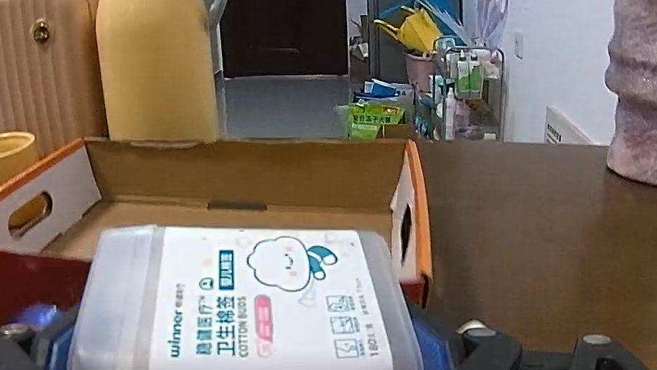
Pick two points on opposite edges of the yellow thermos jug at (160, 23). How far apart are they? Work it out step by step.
Real span ≈ 14.1 cm
Edges: (97, 20), (215, 26)
Apparent span = √((215 - 97)² + (26 - 20)²) = 118 px
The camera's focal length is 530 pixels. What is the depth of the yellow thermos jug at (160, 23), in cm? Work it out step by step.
Depth = focal length · real span / apparent span = 530 · 14.1 / 118 = 63.3 cm
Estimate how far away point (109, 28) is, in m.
0.592
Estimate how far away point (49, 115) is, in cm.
63.3
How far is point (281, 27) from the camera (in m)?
4.728
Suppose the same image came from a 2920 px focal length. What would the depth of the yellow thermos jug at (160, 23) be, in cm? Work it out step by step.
Depth = focal length · real span / apparent span = 2920 · 14.1 / 118 = 348.9 cm
